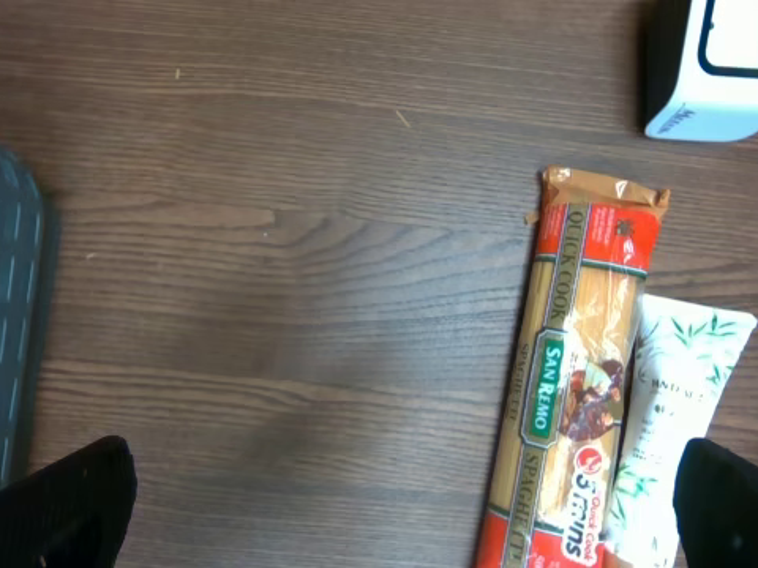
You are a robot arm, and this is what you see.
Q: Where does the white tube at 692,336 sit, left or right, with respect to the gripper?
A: right
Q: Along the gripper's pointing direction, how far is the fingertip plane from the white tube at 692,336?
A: approximately 23.8 cm
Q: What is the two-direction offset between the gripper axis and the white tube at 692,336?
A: 20.8 cm right; 11.9 cm down
